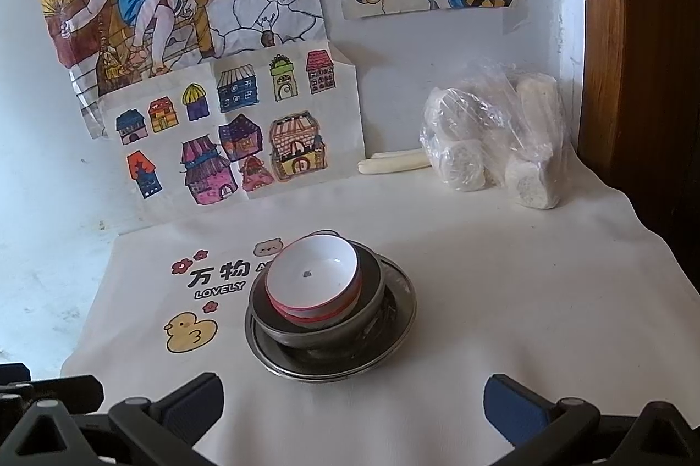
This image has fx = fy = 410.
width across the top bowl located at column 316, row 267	8.9 centimetres
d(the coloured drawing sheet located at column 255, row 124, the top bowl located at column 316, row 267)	29.4 centimetres
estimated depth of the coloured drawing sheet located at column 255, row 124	55.9 centimetres
